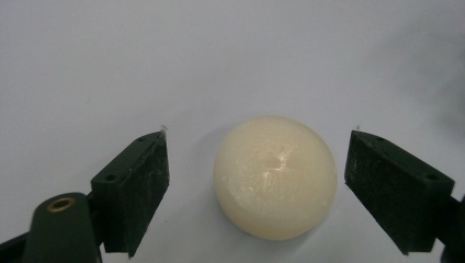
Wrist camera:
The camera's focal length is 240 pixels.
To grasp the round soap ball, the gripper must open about 62 mm.
